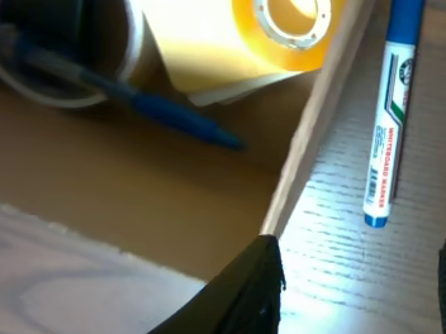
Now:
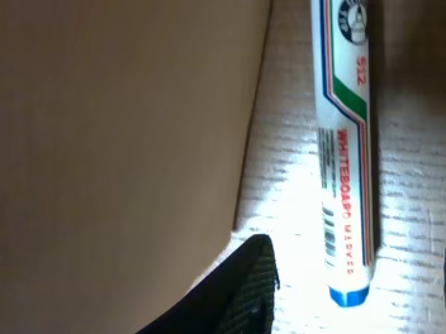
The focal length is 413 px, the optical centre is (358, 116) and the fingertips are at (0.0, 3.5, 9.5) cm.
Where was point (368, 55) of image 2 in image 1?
[409, 90]
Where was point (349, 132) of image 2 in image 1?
[394, 129]
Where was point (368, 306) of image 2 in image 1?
[383, 231]
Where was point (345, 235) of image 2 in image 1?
[382, 185]
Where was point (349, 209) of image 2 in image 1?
[387, 171]
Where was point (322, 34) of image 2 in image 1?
[389, 77]
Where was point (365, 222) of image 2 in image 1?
[392, 180]
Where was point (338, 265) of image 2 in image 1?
[375, 201]
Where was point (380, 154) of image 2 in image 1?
[404, 143]
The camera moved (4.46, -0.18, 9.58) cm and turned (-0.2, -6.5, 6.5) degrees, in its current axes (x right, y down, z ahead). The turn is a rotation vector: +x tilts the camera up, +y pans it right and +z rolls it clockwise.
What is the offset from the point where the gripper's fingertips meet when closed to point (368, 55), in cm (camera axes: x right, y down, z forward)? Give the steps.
Same point in image 1: (409, 90)
Lens distortion: small
Corrected for the turn = (409, 90) rotated by (0.2, 6.5, -6.5) degrees = (454, 80)
Disparity in x = 454 - 368 = 86 px
Pixels from centre = 454 - 358 = 96 px
Depth = (focal length * move right - pixels from centre * move ahead) / disparity = (413 * 4.46 - 96 * 9.58) / 86 = (1841.98 - 919.68) / 86 = 922.3 / 86 = 10.7 cm
Right of the camera = (x - centre x) * depth / focal length = (368 - 358) * 10.7 / 413 = 0.3 cm
Down from the camera = (y - centre y) * depth / focal length = (55 - 116) * 10.7 / 413 = -1.6 cm
From the fingertips = (right, down, depth) - fingertips = (0.3, -1.6, 10.7) - (0.0, 3.5, 9.5) = (0.3, -5.1, 1.2) cm
Between the fingers? no
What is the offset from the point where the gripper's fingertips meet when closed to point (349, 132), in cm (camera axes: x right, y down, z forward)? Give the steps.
Same point in image 1: (394, 129)
Lens distortion: small
Corrected for the turn = (394, 129) rotated by (0.2, 6.5, -6.5) degrees = (443, 121)
Disparity in x = 443 - 349 = 94 px
Pixels from centre = 443 - 358 = 85 px
Depth = (focal length * move right - pixels from centre * move ahead) / disparity = (413 * 4.46 - 85 * 9.58) / 94 = (1841.98 - 814.3) / 94 = 1027.68 / 94 = 10.9 cm
Right of the camera = (x - centre x) * depth / focal length = (349 - 358) * 10.9 / 413 = -0.2 cm
Down from the camera = (y - centre y) * depth / focal length = (132 - 116) * 10.9 / 413 = 0.4 cm
From the fingertips = (right, down, depth) - fingertips = (-0.2, 0.4, 10.9) - (0.0, 3.5, 9.5) = (-0.2, -3.1, 1.4) cm
Between the fingers? no
